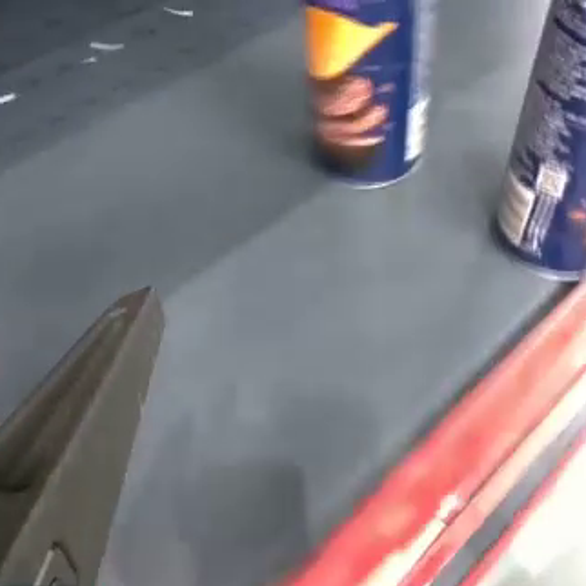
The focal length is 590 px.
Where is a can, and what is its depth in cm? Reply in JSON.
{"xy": [366, 35], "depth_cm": 27.7}
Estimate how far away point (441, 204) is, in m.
0.337
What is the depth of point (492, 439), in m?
0.275
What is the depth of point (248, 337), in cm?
28.8
